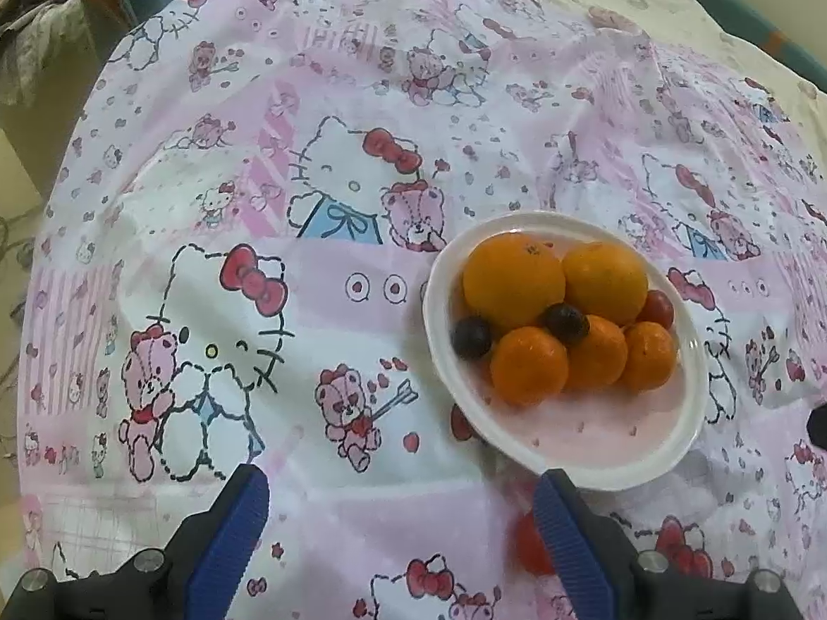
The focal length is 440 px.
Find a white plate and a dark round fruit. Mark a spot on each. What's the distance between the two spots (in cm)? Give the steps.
White plate: at (614, 441), depth ≈ 23.6 cm
Dark round fruit: at (469, 332), depth ≈ 24.0 cm
Offset in the image plane ≈ 11.1 cm
Depth offset = 24.0 - 23.6 = 0.4 cm
Total distance = √(offset in the image plane² + depth offset²) = √(11.1² + 0.4²) = 11.1 cm
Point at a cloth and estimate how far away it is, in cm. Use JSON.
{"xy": [422, 94], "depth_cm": 35.2}
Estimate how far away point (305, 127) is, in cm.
29.9
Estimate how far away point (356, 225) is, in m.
0.267
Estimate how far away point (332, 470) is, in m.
0.203
